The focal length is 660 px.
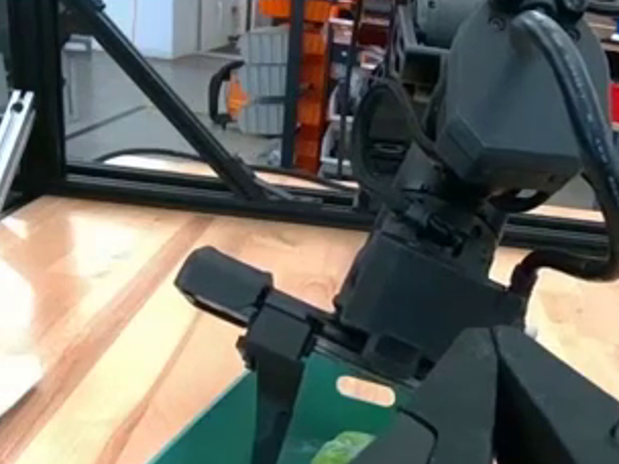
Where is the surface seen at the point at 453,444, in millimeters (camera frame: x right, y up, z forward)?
(14, -21, 64)

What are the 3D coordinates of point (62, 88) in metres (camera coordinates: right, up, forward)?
(-0.245, 0.146, 0.728)

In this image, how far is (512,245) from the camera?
0.687 metres

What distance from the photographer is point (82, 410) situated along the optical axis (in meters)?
0.399

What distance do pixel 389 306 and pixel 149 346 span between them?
258mm

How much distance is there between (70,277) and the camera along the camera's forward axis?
0.558 m

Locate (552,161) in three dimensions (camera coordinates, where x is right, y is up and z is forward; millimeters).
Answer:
(85, 25, 219)

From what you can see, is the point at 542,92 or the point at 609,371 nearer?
the point at 542,92

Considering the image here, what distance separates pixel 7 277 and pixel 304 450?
320 millimetres

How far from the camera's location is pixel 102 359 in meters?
0.449

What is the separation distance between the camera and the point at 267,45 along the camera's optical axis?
8.838 feet

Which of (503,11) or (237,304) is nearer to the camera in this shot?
(503,11)

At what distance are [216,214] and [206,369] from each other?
0.297m

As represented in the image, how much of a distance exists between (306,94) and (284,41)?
217 mm

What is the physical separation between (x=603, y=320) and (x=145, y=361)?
363 millimetres

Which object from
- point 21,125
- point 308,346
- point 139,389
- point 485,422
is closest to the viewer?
point 485,422

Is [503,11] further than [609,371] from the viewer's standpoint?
No

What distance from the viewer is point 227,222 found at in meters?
0.696

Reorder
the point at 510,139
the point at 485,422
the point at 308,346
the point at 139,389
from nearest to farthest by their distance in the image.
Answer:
the point at 485,422 < the point at 510,139 < the point at 308,346 < the point at 139,389

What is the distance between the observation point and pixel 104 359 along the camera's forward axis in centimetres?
44.9

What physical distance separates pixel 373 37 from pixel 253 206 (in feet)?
5.492

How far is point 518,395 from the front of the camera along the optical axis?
0.078 metres

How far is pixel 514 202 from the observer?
270mm
